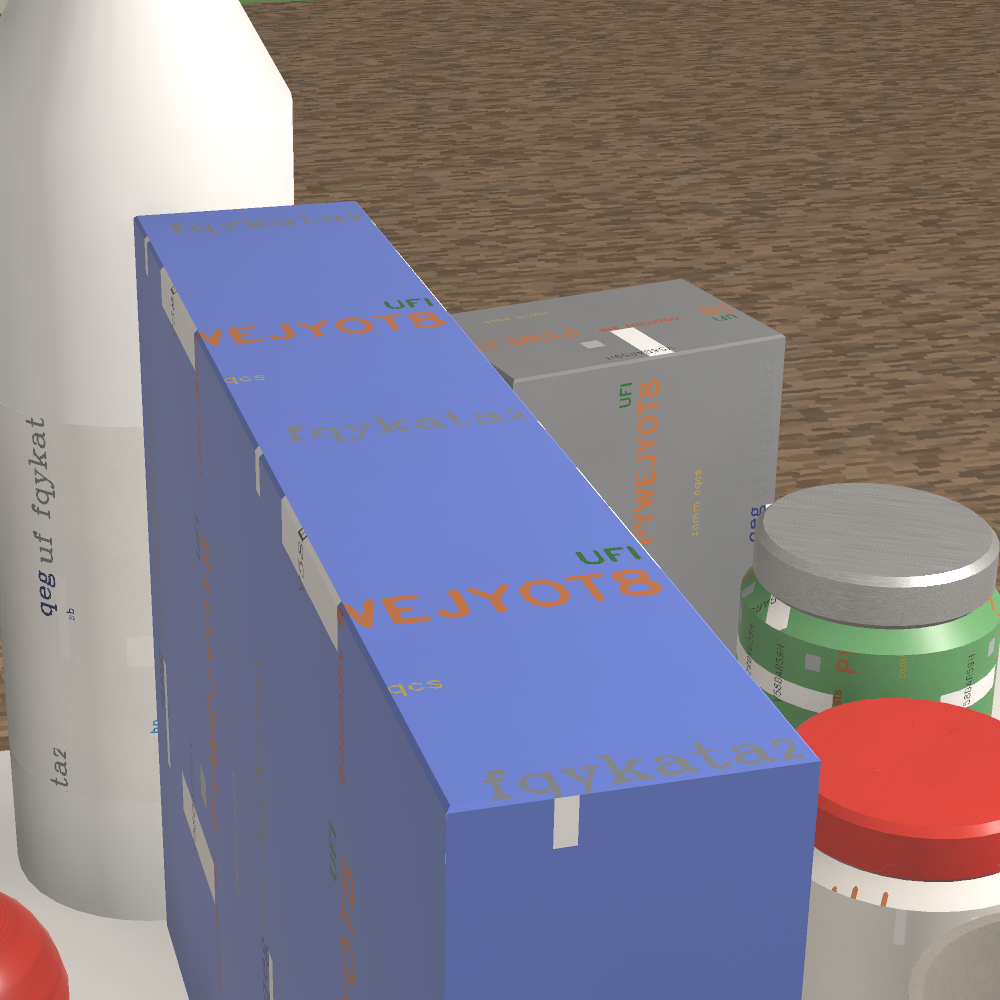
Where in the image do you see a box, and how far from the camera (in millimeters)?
[427, 663], 379 millimeters

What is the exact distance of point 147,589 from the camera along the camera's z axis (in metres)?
0.646

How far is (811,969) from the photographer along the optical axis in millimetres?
571

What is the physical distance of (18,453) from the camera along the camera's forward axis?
0.641m

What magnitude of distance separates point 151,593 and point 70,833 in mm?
87

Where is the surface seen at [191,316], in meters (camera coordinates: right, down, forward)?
(-0.069, -0.041, 0.530)

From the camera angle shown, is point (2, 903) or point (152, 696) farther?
point (152, 696)

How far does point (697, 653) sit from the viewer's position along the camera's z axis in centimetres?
38.4

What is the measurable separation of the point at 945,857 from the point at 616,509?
0.168 metres

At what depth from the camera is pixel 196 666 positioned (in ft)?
1.875

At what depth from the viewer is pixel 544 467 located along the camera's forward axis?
45.4cm

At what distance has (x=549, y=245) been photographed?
351.8 centimetres

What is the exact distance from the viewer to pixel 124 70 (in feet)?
1.958

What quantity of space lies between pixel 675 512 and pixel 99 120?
0.670 ft

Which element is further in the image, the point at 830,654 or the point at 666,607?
the point at 830,654

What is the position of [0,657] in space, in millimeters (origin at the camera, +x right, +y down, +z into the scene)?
(-483, 152, 2288)

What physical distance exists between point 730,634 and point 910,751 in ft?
0.465

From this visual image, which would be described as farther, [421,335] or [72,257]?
[72,257]
